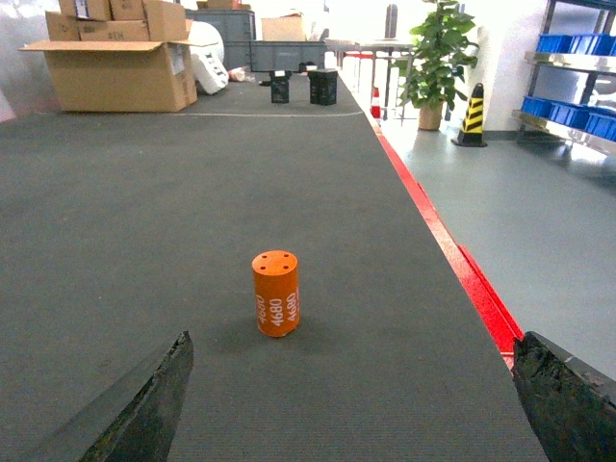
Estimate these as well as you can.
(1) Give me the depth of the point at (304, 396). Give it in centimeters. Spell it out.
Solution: Thirty-four centimetres
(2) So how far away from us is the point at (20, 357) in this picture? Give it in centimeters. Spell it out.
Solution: Thirty-eight centimetres
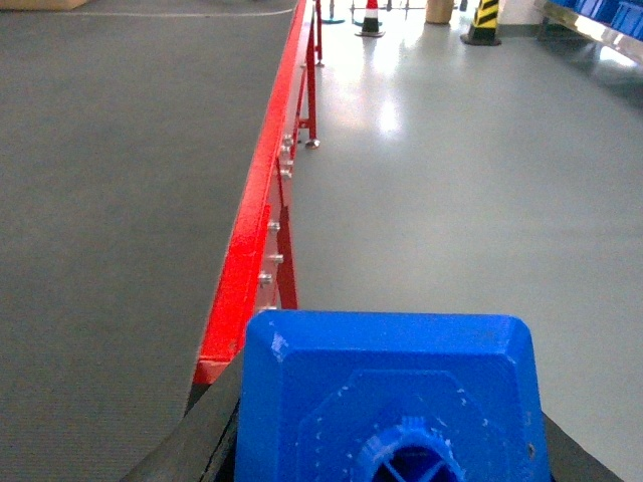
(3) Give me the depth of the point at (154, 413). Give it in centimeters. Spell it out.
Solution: Thirty-one centimetres
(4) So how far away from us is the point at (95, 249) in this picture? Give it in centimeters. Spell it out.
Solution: Forty-five centimetres
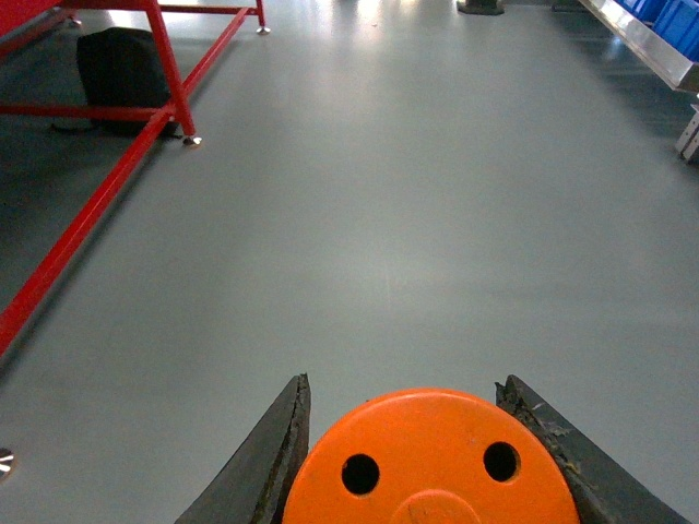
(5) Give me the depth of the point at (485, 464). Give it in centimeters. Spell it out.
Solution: Seven centimetres
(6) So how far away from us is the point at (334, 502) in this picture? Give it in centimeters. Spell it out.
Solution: Seven centimetres
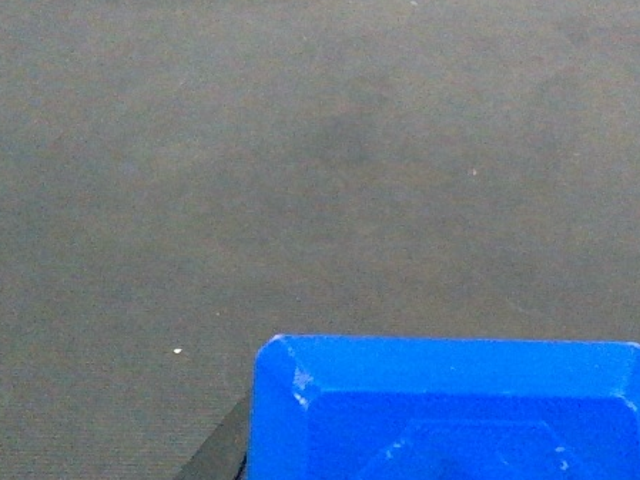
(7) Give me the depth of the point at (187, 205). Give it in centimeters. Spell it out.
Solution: Forty-nine centimetres
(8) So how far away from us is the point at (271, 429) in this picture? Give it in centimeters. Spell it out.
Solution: Six centimetres
